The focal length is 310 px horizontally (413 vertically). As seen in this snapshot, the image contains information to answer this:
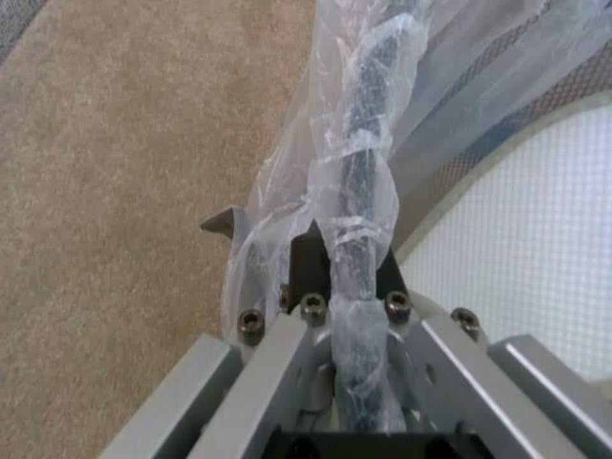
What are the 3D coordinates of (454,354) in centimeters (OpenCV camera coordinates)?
(3.7, 2.3, 7.7)

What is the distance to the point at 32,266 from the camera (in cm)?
30.6

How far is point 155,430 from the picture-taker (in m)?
0.064

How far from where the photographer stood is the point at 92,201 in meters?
0.339

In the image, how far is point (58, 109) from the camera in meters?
0.366

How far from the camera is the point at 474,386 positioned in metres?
0.070

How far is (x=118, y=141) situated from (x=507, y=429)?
419mm

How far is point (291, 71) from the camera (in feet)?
1.531

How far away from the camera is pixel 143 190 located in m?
0.356

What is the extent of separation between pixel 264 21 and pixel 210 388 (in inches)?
19.68

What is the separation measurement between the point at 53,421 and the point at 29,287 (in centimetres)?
10.0

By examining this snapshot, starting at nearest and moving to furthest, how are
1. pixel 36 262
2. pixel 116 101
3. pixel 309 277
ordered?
pixel 309 277 → pixel 36 262 → pixel 116 101

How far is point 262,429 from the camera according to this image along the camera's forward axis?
2.58 inches

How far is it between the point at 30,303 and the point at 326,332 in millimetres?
336

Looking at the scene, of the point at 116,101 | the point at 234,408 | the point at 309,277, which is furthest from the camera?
the point at 116,101

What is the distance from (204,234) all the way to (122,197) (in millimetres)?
97

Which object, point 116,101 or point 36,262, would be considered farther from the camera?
point 116,101

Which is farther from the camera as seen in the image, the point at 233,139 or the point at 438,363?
the point at 233,139

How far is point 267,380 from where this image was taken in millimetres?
73

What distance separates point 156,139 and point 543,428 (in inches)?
16.12

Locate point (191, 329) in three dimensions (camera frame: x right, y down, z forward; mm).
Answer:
(-117, 75, 320)

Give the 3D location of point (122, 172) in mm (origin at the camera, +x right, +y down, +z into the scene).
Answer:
(-211, -51, 358)
